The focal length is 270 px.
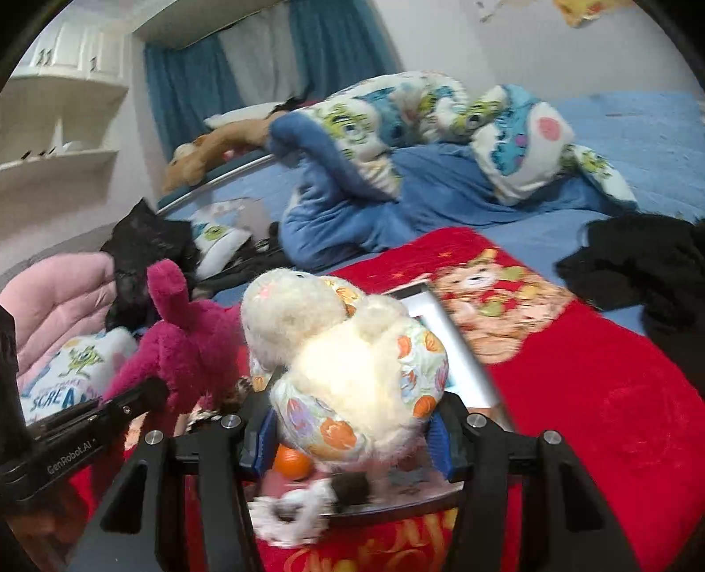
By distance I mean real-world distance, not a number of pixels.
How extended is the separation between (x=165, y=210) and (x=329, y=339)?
1584 mm

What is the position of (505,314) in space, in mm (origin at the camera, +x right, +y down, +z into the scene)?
(208, 37, 327)

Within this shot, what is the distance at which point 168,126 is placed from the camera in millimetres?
1274

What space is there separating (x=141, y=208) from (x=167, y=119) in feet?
2.401

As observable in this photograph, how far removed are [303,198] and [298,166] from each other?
15.9 centimetres

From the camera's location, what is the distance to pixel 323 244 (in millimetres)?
796

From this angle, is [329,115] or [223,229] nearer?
[329,115]

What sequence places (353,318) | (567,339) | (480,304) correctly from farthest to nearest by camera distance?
(480,304) → (567,339) → (353,318)

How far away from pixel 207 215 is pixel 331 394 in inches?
57.45

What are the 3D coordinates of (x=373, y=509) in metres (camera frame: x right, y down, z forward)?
(0.015, 0.155, 0.142)

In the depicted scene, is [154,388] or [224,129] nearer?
[154,388]

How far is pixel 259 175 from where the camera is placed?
3.910 ft

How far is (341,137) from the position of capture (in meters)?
0.713

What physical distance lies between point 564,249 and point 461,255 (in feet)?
0.782

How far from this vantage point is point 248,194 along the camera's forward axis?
1234mm

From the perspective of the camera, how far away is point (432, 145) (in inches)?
33.40

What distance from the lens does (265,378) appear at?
0.359 ft

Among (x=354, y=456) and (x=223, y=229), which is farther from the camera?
(x=223, y=229)

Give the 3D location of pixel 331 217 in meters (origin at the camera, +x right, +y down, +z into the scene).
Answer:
(-0.063, -0.211, 0.824)

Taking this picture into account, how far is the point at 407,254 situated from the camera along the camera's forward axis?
65.5cm

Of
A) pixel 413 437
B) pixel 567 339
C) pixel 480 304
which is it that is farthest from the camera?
pixel 480 304

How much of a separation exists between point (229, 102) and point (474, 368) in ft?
7.198

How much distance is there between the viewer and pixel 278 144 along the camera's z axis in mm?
836
